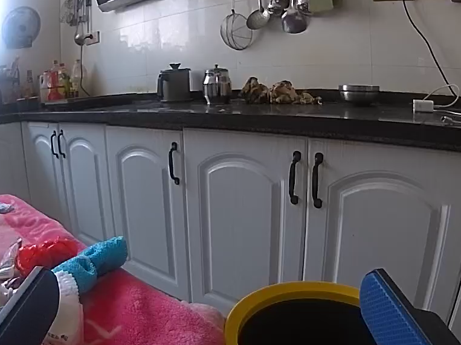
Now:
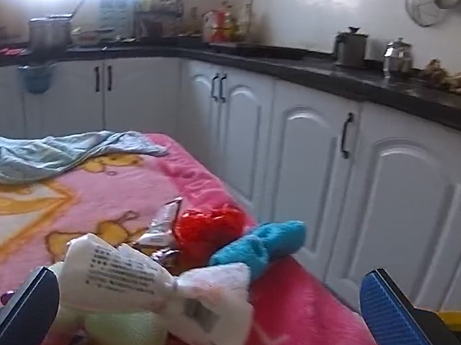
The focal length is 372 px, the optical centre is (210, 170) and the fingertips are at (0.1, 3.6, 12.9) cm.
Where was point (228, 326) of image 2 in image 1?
[62, 321]
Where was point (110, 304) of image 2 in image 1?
out of view
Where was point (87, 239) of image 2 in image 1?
out of view
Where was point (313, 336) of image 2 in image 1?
[142, 322]
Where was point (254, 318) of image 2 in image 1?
[85, 314]
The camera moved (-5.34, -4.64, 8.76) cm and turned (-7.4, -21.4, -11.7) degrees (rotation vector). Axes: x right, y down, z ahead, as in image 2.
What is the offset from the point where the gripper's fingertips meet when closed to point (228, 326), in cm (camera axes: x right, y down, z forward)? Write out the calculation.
In image 1: (62, 321)
Lens distortion: significant, but it mostly cancels in the depth
With the camera's turn undone = (62, 321) rotated by (7.4, 21.4, 11.7) degrees = (191, 242)
Shift in y = 242 − 326 = -84 px
Pixels from centre = 242 − 170 = 72 px
Depth = (focal length × move down − pixels from centre × move ahead) ÷ shift = (372 × (-4.64) − 72 × 8.76) ÷ (-84) = (-1726.08 − 630.72) ÷ (-84) = -2356.8 ÷ (-84) = 28.1 cm
Right of the camera ≈ 1.5 cm
Down from the camera ≈ 12.6 cm
Offset = (right, down, depth) − fingertips = (1.5, 12.6, 28.1) − (0.1, 3.6, 12.9) = (1.4, 9.0, 15.2) cm
Between the fingers? no
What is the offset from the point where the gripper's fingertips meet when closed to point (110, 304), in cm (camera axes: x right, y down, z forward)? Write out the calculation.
In image 1: out of view, so can't triangulate
Estimated depth ≈ 27.0 cm
Right of the camera ≈ -7.8 cm
Down from the camera ≈ 10.5 cm
Offset = (right, down, depth) − fingertips = (-7.8, 10.5, 27.0) − (0.1, 3.6, 12.9) = (-7.9, 6.9, 14.1) cm
Between the fingers? no
